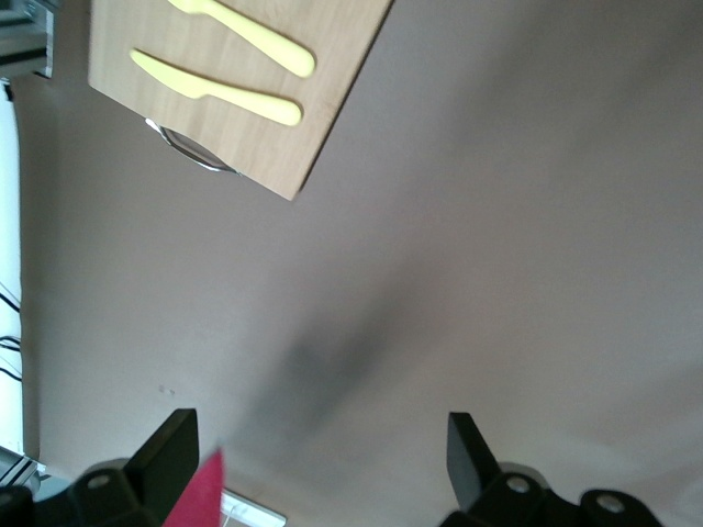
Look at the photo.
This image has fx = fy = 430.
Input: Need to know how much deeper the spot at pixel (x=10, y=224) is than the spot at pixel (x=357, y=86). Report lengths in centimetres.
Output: 20.8 centimeters
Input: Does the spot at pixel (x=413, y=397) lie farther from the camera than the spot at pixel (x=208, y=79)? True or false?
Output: true
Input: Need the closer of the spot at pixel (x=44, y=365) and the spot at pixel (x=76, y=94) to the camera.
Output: the spot at pixel (x=76, y=94)
